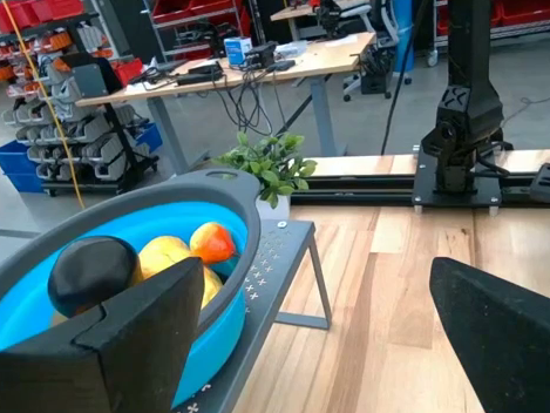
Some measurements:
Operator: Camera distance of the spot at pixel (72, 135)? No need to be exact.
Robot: It's 278 centimeters away.
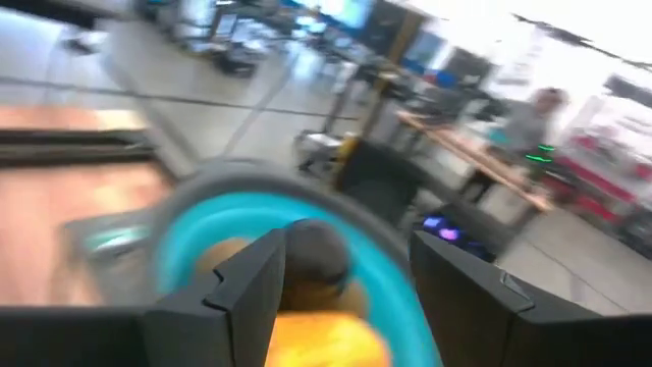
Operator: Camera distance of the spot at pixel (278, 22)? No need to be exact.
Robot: It's 419 centimeters away.
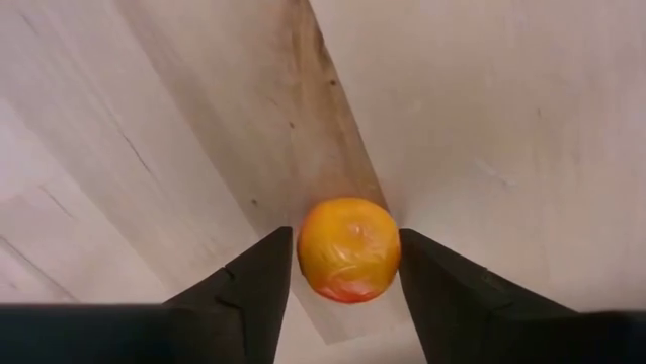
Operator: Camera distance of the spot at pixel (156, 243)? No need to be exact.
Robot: It's 12 centimeters away.
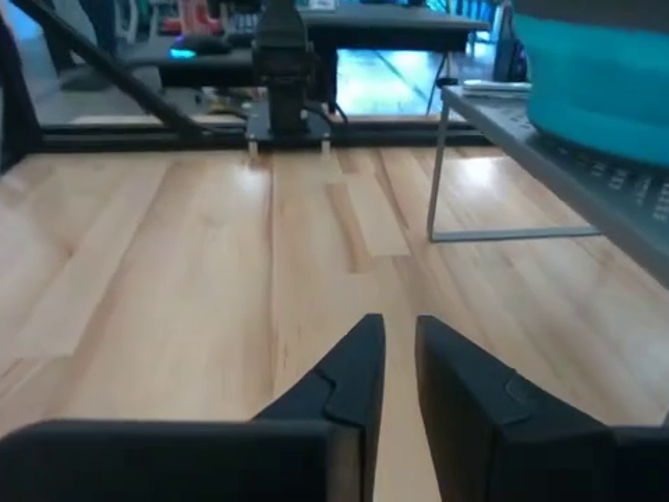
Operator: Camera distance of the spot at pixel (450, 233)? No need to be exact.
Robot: It's 47 centimeters away.
